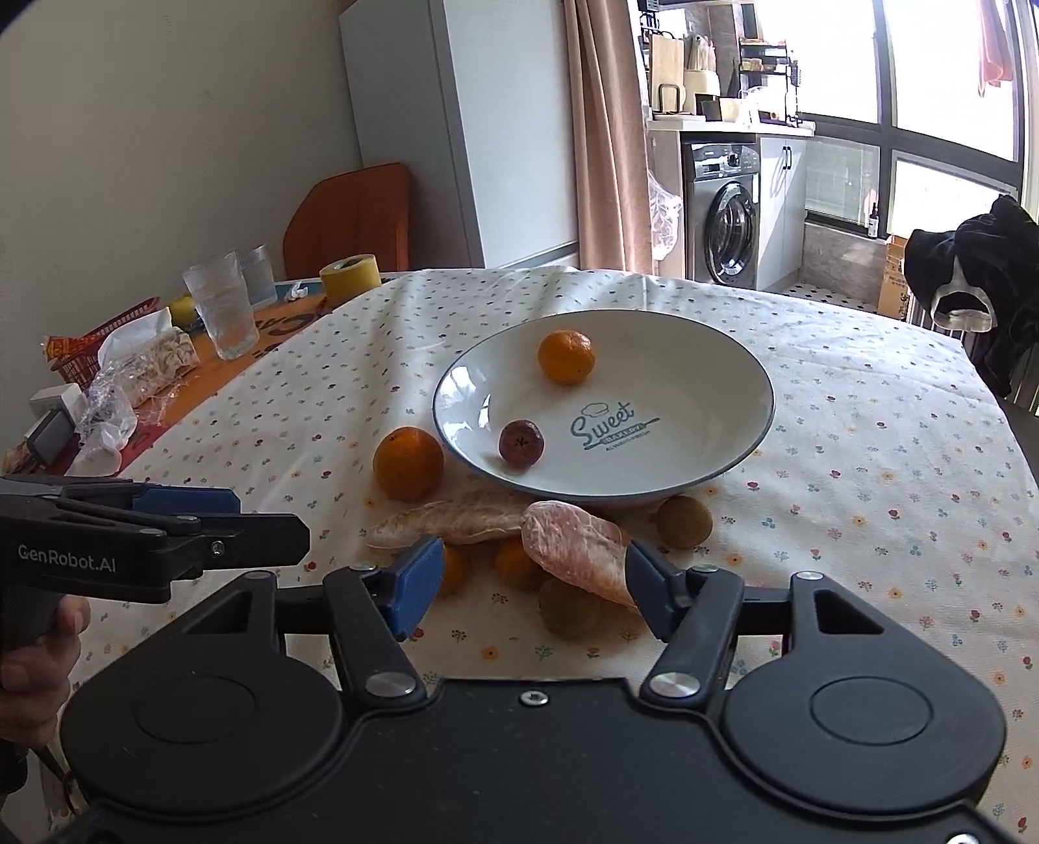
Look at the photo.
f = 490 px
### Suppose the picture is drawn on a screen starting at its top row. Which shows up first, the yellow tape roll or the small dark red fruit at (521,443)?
the yellow tape roll

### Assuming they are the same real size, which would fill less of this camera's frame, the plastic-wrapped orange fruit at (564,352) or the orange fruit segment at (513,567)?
the plastic-wrapped orange fruit

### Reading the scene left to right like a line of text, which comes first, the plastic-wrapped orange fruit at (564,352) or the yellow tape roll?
the yellow tape roll

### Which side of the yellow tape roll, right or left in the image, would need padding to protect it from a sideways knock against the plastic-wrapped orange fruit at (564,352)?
right

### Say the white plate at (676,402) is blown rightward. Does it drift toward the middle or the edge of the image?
the edge

